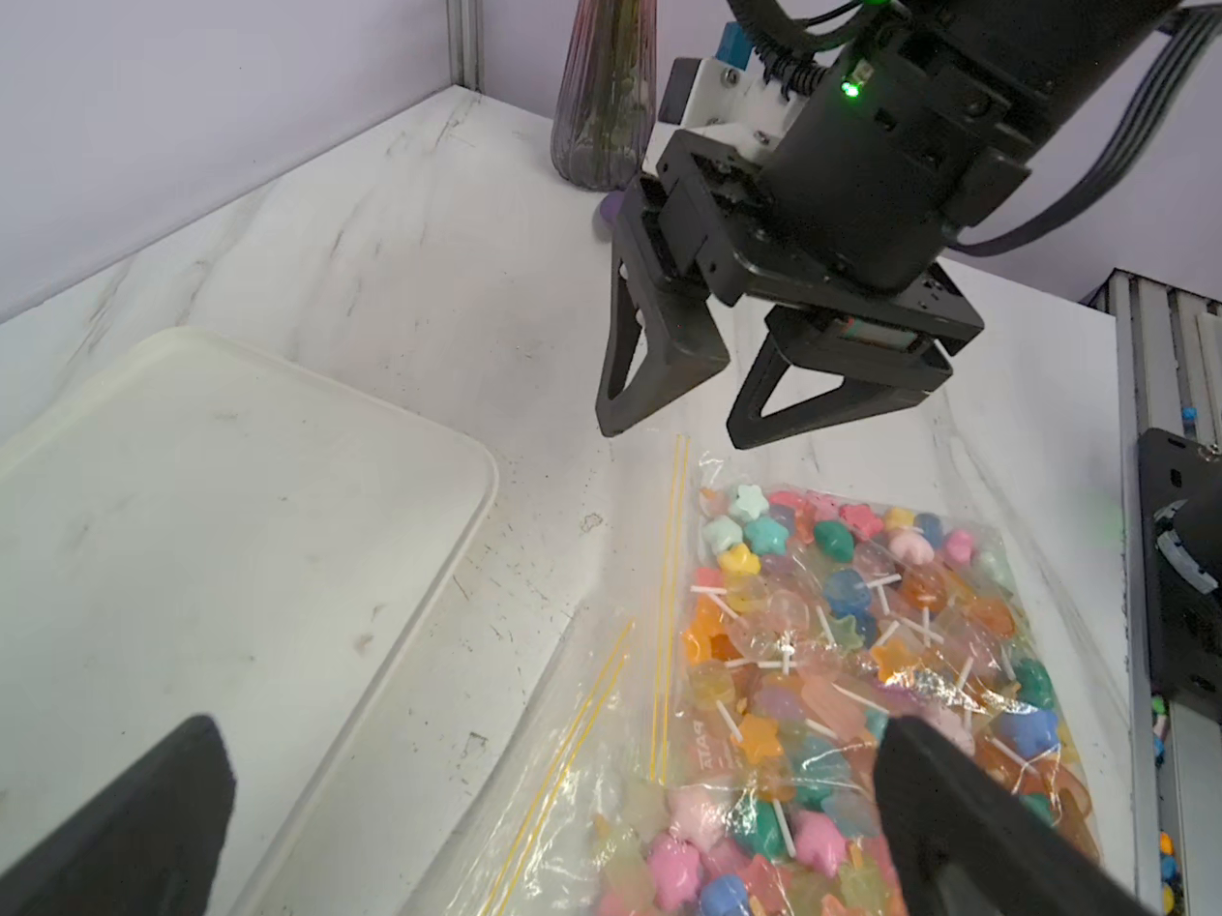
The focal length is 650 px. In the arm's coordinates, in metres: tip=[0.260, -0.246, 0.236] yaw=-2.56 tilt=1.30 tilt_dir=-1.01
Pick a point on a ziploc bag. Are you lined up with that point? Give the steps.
Ziploc bag: at (690, 845)
Spot straight below the gripper: below the image
Gap right in the image ≈ 0.062 m
Gap up in the image ≈ 0.042 m
Image right, in the arm's axes = (cos(yaw), sin(yaw)) = (cos(-2.56), sin(-2.56)) = (-0.836, -0.549)
Image up, in the arm's axes = (-sin(yaw), cos(yaw)) = (0.549, -0.836)
Move = gap right * image right + gap up * image up = 0.062 * (-0.836, -0.549) + 0.042 * (0.549, -0.836) = (-0.029, -0.069) m
Goal = tip + move = (0.260, -0.246) + (-0.029, -0.069) = (0.231, -0.315) m
Length of the move = sqrt((-0.029)^2 + (-0.069)^2) = 0.075 m
Lined up (within 0.02 m)? 0.075 >= 0.02, so no
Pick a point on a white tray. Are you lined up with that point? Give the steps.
White tray: at (200, 547)
Spot straight below the gripper: below the image
Gap right in the image ≈ -0.184 m
Gap up in the image ≈ 0.169 m
Image right, in the arm's axes = (cos(yaw), sin(yaw)) = (cos(-2.56), sin(-2.56)) = (-0.836, -0.549)
Image up, in the arm's axes = (-sin(yaw), cos(yaw)) = (0.549, -0.836)
Move = gap right * image right + gap up * image up = -0.184 * (-0.836, -0.549) + 0.169 * (0.549, -0.836) = (0.247, -0.040) m
Goal = tip + move = (0.260, -0.246) + (0.247, -0.040) = (0.507, -0.286) m
Length of the move = sqrt(0.247^2 + (-0.040)^2) = 0.250 m
Lined up (within 0.02 m)? 0.250 >= 0.02, so no
